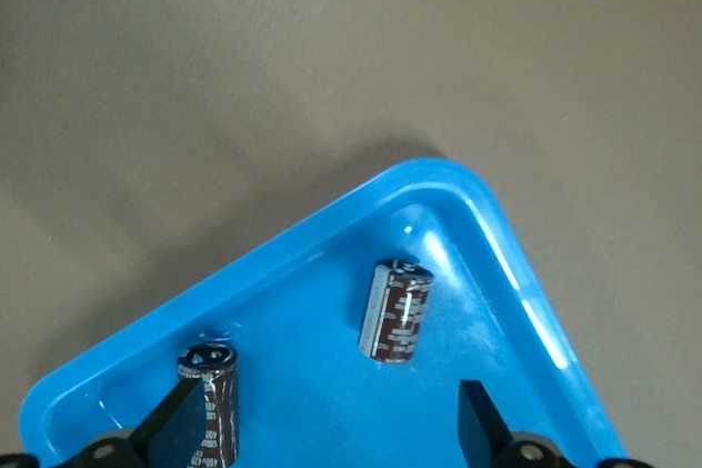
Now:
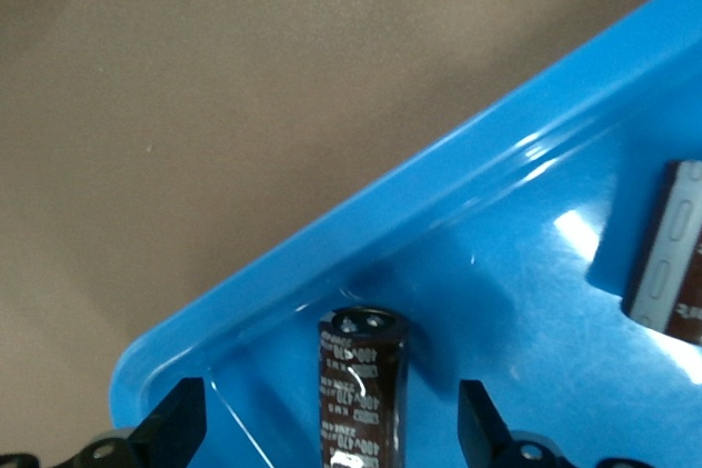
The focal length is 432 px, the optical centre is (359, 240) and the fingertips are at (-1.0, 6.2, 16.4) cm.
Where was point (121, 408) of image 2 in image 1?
[29, 427]
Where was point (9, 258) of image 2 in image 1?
out of view
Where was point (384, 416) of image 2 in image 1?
[220, 414]
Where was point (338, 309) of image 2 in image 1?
[192, 347]
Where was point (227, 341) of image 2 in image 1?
[114, 371]
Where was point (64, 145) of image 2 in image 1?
out of view
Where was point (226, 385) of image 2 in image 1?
[110, 401]
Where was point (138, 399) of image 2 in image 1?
[43, 419]
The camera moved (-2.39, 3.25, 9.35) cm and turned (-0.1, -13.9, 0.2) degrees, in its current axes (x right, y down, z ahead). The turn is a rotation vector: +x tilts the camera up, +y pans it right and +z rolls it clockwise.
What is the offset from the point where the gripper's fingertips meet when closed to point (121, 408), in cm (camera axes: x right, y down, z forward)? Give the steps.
Same point in image 1: (29, 427)
Lens distortion: small
Without the rotation = (29, 427) rotated by (0.1, 13.9, -0.2) degrees = (172, 402)
Parallax in x = 172 − 121 = 51 px
Pixels from centre = 172 − 359 = -187 px
Depth = (focal length × move right − pixels from centre × move ahead) ÷ parallax = (432 × (-2.39) − (-187) × 9.35) ÷ 51 = (-1032.48 − (-1748.45)) ÷ 51 = 715.97 ÷ 51 = 14.0 cm
Right of the camera = (x − centre x) × depth ÷ focal length = (121 − 359) × 14.0 ÷ 432 = -7.7 cm
Down from the camera = (y − centre y) × depth ÷ focal length = (408 − 240) × 14.0 ÷ 432 = 5.4 cm
From the fingertips = (right, down, depth) − fingertips = (-7.7, 5.4, 14.0) − (-1.0, 6.2, 16.4) = (-6.7, -0.8, -2.4) cm
If I closed now, would that point be between the fingertips? no
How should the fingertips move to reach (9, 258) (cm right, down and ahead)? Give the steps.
Same point in image 1: out of view, so can't triangulate
Estimated depth ≈ 18.0 cm
Right of the camera = (x − centre x) × depth ÷ focal length = (9 − 359) × 18.0 ÷ 432 = -14.6 cm
Down from the camera = (y − centre y) × depth ÷ focal length = (258 − 240) × 18.0 ÷ 432 = 0.8 cm
From the fingertips = (right, down, depth) − fingertips = (-14.6, 0.8, 18.0) − (-1.0, 6.2, 16.4) = (-13.6, -5.4, 1.6) cm
If I closed now, would that point be between the fingertips? no
